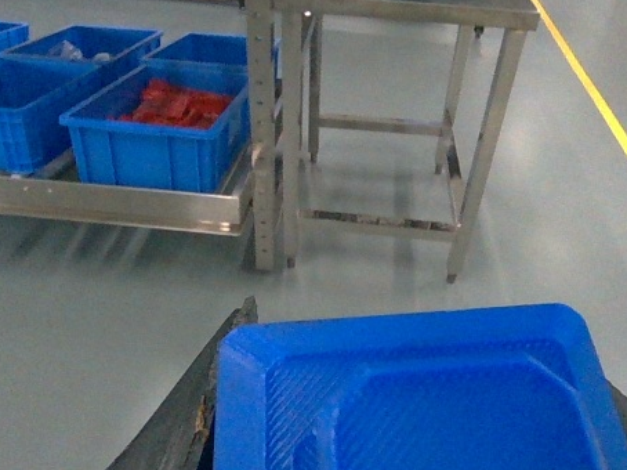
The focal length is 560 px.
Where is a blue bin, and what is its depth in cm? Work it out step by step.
Position in the image: (452, 418)
Opposite edges: (217, 416), (618, 416)
Apparent size = 618 − 217 = 401 px
Actual size ≈ 4.7 cm
Depth = focal length × actual size / apparent size = 560 × 4.7 / 401 = 6.6 cm
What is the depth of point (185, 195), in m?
1.25
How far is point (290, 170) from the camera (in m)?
1.40
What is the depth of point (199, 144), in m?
1.21
